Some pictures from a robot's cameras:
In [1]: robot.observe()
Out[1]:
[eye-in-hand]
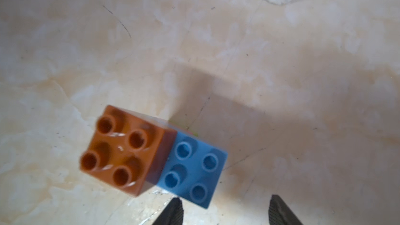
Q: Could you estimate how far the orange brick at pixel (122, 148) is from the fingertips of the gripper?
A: The orange brick at pixel (122, 148) sits 0.064 m from the gripper's fingertips.
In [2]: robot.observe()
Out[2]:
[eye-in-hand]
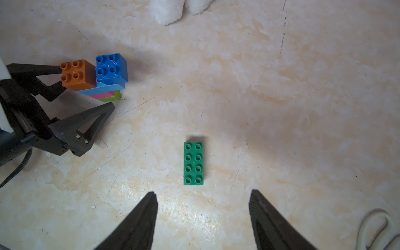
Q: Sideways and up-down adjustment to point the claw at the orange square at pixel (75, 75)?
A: Aiming the tool tip at the orange square at pixel (75, 75) without moving forward requires 0.170 m left and 0.058 m up.
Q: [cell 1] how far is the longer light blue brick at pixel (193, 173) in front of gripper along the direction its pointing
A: Depth-wise, along the approach, the longer light blue brick at pixel (193, 173) lies in front of the fingers by 0.006 m.
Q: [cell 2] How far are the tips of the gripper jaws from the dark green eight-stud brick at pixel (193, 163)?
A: The distance separating the dark green eight-stud brick at pixel (193, 163) from the fingertips is 0.135 m.
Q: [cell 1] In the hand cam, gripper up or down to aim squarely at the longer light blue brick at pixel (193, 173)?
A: Going by the hand-eye camera, the hand must shift toward the longer light blue brick at pixel (193, 173) up.
